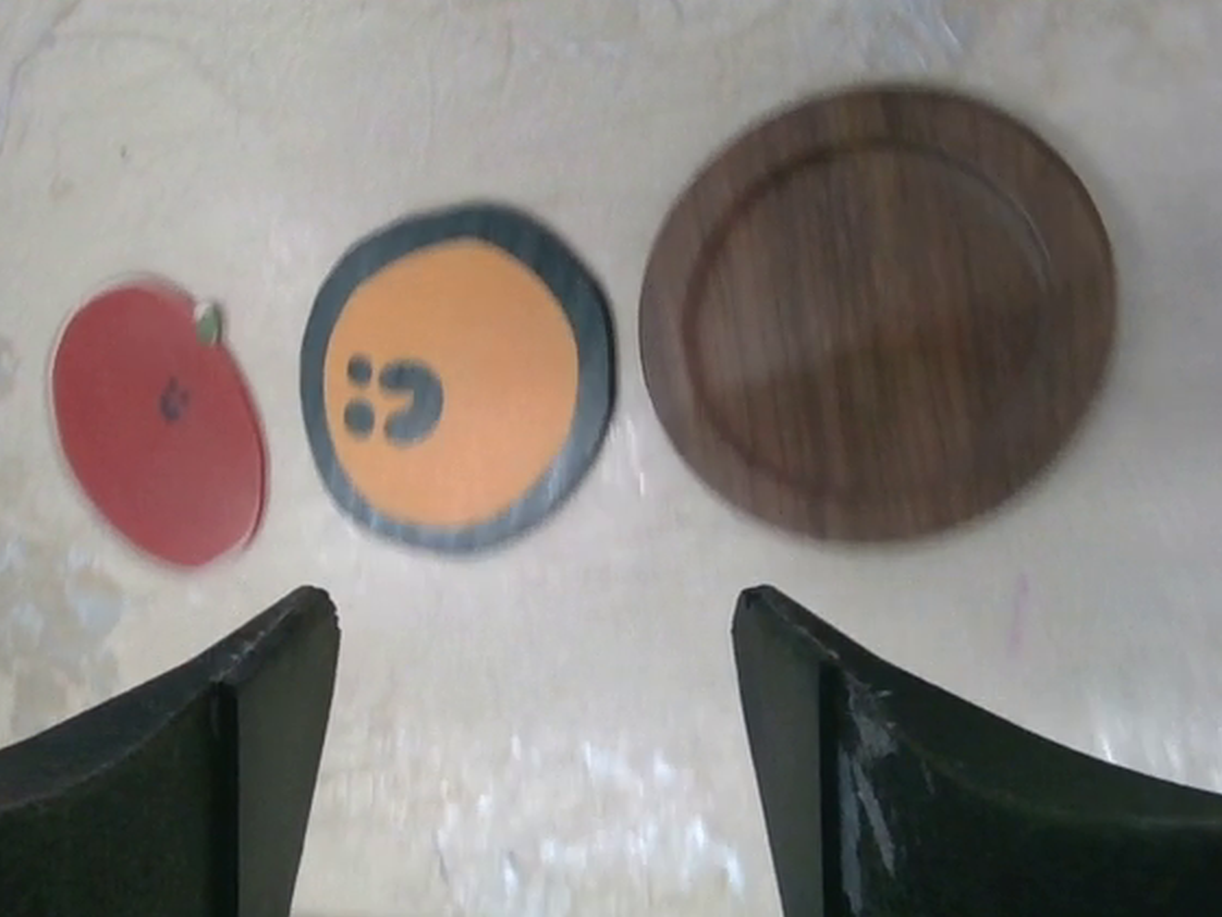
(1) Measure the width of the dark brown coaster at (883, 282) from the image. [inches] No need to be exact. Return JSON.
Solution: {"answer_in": 4}
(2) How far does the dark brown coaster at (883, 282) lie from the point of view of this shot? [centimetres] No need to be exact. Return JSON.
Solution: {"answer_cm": 18}
